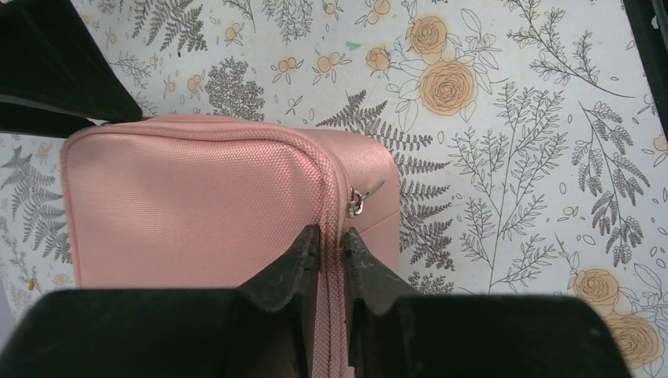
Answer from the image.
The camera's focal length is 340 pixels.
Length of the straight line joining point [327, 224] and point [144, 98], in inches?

11.6

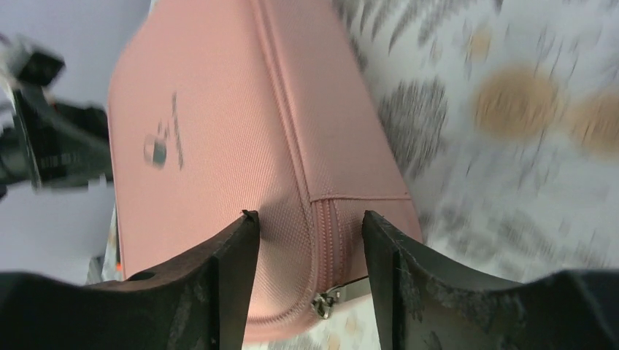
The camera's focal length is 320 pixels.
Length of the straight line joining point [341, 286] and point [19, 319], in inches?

4.5

